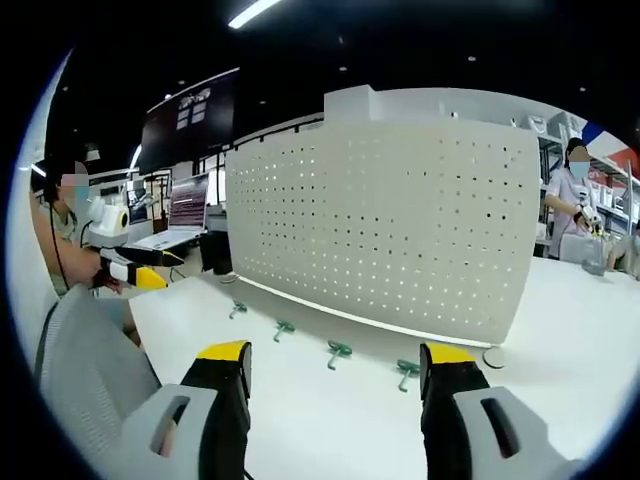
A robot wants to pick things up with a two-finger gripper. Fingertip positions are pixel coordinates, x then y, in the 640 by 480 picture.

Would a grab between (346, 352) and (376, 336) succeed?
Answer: No

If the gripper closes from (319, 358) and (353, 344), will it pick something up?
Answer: Yes

